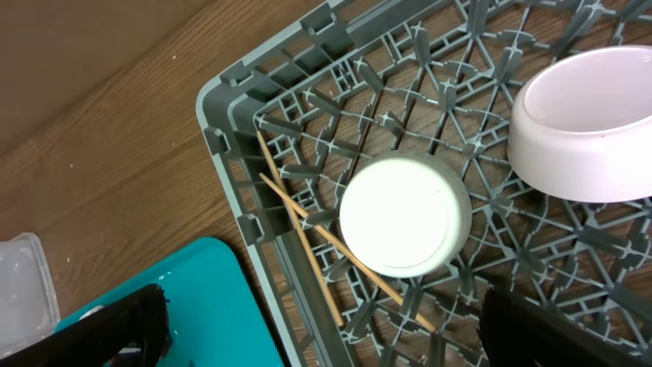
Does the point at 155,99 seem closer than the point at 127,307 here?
No

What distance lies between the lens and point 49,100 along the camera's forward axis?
0.579m

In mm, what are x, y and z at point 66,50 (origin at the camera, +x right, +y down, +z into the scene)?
(-441, -226, 563)

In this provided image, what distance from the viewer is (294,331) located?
0.323 meters

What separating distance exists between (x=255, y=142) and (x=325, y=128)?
0.292 ft

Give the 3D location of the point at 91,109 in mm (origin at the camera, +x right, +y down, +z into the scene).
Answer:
(-384, -120, 542)

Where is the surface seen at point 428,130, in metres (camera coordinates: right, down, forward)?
(0.110, -0.053, 0.345)

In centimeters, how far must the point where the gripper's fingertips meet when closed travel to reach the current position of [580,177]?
20.6

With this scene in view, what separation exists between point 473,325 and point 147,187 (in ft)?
1.537

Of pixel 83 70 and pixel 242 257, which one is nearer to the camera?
pixel 242 257

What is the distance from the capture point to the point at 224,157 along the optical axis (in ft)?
1.083

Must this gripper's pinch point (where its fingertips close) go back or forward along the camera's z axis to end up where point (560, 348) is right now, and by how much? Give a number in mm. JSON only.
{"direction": "back", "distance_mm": 31}

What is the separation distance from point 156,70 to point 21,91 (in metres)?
0.334

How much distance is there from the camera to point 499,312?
8.6 cm

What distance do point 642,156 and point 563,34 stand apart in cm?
13.8

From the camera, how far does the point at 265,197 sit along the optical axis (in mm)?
367

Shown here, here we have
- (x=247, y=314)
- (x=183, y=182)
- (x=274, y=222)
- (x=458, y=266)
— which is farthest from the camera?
(x=183, y=182)

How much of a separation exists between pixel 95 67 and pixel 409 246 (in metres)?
0.570

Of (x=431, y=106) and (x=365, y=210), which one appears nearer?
(x=365, y=210)

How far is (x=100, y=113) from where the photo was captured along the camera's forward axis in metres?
0.534

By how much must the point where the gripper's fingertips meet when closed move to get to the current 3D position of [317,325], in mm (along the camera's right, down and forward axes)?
(-6, 112, 244)

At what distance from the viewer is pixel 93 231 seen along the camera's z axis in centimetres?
53.9

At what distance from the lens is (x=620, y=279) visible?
280mm

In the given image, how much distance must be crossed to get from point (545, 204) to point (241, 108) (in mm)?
322

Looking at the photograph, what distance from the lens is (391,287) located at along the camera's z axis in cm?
32.9

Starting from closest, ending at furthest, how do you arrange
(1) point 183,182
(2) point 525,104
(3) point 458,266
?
(2) point 525,104
(3) point 458,266
(1) point 183,182

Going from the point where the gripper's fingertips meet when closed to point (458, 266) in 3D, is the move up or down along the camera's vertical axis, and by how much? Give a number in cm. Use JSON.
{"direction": "down", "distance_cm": 4.9}
